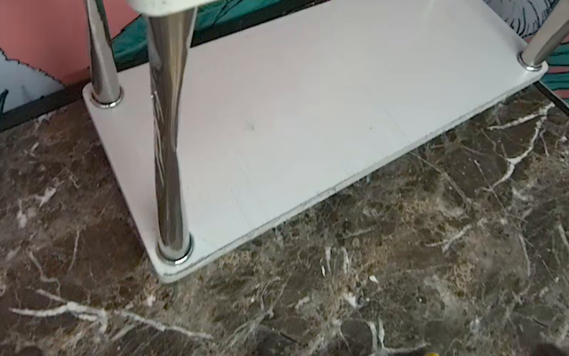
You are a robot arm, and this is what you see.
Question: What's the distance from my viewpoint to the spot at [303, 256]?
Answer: The depth is 49.1 centimetres.

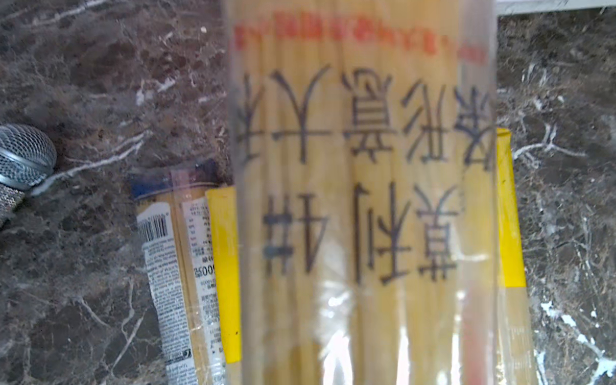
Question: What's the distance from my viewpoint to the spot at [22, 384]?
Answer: The depth is 33.6 centimetres.

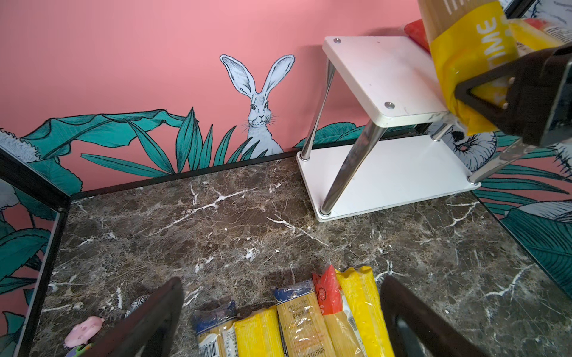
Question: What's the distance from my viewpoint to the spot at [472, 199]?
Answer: The depth is 61.5 centimetres.

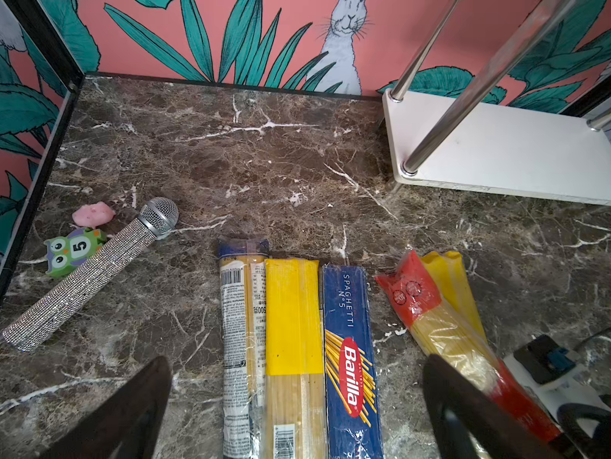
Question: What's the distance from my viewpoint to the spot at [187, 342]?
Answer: The depth is 34.7 centimetres.

